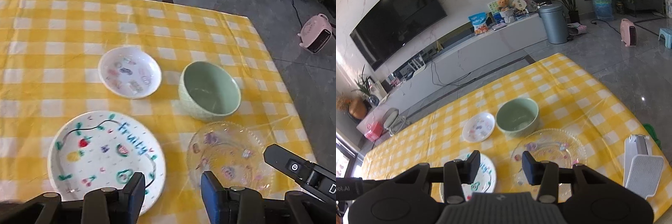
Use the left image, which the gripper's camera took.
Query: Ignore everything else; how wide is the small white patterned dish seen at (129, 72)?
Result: The small white patterned dish seen at (129, 72): about 100 mm.
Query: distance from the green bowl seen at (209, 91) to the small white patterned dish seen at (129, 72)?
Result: About 132 mm.
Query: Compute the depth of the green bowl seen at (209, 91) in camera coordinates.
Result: I'd estimate 427 mm.
